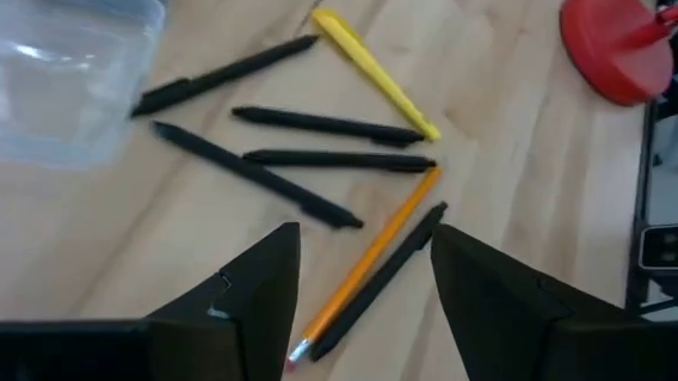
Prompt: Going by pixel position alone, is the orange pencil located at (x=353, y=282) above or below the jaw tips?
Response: The orange pencil located at (x=353, y=282) appears below the jaw tips in the image.

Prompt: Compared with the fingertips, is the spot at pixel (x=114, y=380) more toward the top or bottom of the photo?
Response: The spot at pixel (x=114, y=380) is nearer the bottom of the photo than the fingertips.

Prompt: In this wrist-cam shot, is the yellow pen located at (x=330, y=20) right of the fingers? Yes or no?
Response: No

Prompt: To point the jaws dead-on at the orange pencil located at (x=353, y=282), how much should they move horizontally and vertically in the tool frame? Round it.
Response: It's 1 cm to the right and 11 cm down.

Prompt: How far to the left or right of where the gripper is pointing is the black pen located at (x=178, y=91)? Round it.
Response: It comes to 12 cm to the left.

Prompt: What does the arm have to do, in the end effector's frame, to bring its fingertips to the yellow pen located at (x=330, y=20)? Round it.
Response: In the gripper's frame, the offset from the fingertips to the yellow pen located at (x=330, y=20) is 1 cm to the left, 6 cm up and 27 cm forward.

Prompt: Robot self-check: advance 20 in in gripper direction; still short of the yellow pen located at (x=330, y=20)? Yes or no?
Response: No

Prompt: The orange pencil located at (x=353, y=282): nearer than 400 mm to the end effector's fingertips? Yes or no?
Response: Yes

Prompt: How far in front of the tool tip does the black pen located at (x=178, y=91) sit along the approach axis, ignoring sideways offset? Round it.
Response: 17 cm or so.

